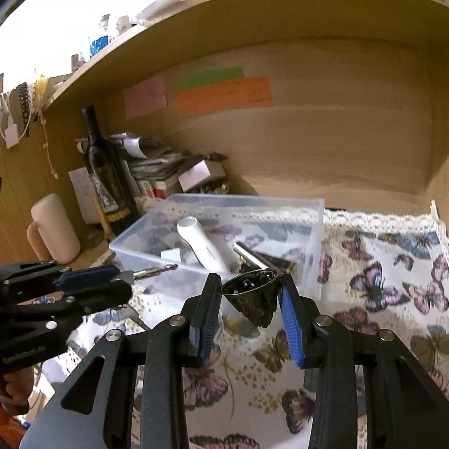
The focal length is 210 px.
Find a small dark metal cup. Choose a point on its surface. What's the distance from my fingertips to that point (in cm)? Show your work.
Where the fingertips would meet: at (250, 287), depth ≈ 12.9 cm
Small dark metal cup: at (252, 292), depth ≈ 10.5 cm
Ahead = object depth - fingertip depth = 10.5 - 12.9 = -2.4 cm
Right of the fingertips ≈ 0.1 cm
Down from the fingertips ≈ -0.5 cm
Total distance = √(ahead² + right² + down²) = √((-2.4)² + 0.1² + (-0.5)²) = 2.5 cm
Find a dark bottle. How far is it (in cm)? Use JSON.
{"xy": [118, 204], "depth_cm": 36.9}
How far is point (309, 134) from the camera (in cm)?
36.0
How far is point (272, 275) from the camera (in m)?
0.118
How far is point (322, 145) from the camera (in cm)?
36.4
